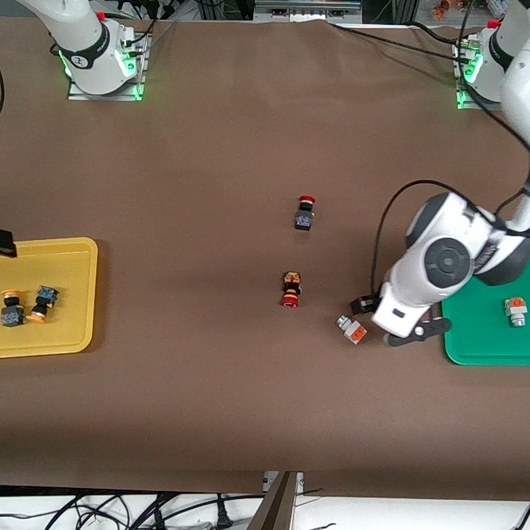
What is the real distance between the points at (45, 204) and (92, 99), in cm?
31.1
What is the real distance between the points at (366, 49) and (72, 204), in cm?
85.6
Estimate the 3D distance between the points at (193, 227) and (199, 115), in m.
0.311
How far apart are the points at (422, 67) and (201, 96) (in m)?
0.595
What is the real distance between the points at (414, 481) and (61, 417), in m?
0.737
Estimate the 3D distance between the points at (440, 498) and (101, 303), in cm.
82.6
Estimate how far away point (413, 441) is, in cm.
98.8
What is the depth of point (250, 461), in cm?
97.4
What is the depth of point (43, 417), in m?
1.000
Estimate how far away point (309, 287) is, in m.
1.090
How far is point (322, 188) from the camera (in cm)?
117.0
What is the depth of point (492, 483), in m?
0.962
